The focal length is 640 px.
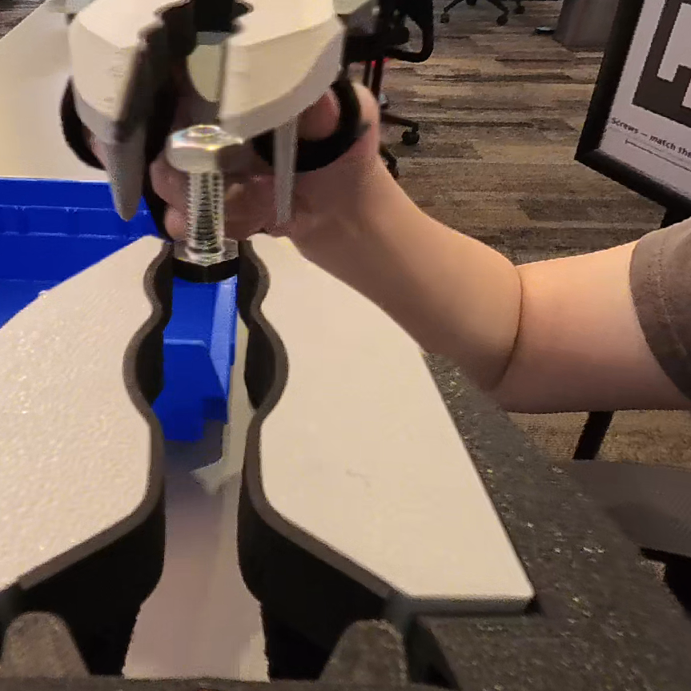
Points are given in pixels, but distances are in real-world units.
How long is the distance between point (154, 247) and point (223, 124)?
30 mm

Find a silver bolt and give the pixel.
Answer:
[202, 194]

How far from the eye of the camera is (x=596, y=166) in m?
0.862

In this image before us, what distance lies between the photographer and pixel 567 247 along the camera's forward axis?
2.192 meters

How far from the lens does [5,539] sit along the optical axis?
6.4 cm

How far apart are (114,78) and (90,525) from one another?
0.099 meters

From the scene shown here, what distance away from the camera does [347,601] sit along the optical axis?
0.071m

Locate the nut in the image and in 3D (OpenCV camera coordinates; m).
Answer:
(202, 247), at (-0.029, -0.020, 0.126)

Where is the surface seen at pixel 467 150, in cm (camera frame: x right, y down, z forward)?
(46.8, -82.3, 273.4)

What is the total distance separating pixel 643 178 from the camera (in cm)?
81.7

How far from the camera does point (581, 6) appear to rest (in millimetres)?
3875

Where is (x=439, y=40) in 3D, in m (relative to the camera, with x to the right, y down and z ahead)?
(0.542, -1.905, 4.001)

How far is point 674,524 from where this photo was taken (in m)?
0.607

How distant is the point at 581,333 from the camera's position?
40.1cm

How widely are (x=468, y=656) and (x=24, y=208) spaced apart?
560 millimetres
